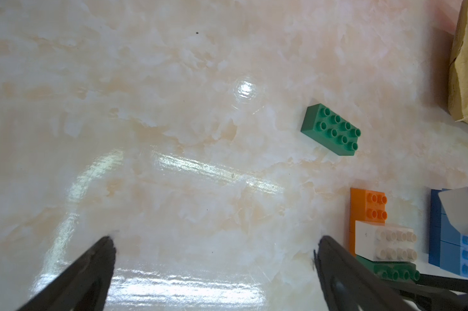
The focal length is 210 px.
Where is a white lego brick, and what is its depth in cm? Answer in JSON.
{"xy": [385, 242], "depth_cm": 21.8}
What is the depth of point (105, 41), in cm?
18.6
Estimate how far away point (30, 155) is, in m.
0.158
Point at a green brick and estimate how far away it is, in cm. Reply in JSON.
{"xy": [326, 127], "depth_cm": 23.1}
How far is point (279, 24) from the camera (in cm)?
25.4
